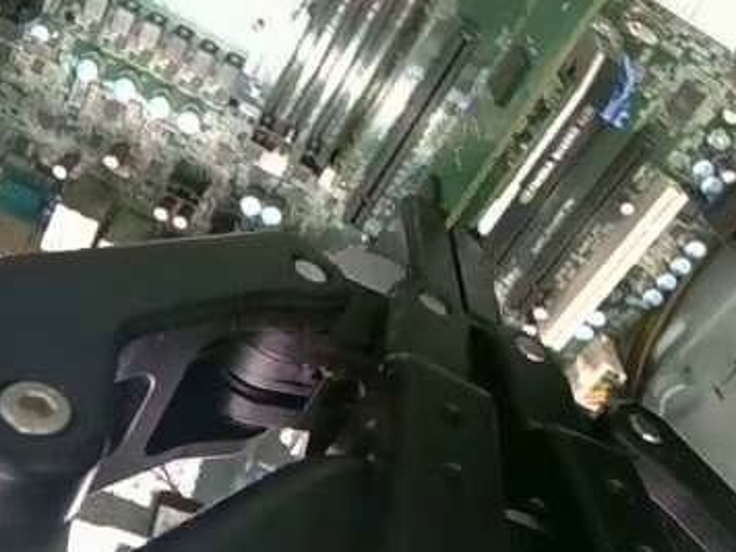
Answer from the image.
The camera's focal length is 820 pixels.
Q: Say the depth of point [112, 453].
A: 94 millimetres, roughly.
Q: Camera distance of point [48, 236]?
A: Somewhere near 320 millimetres.
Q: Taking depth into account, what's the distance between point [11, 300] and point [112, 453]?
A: Around 22 millimetres, point to point.
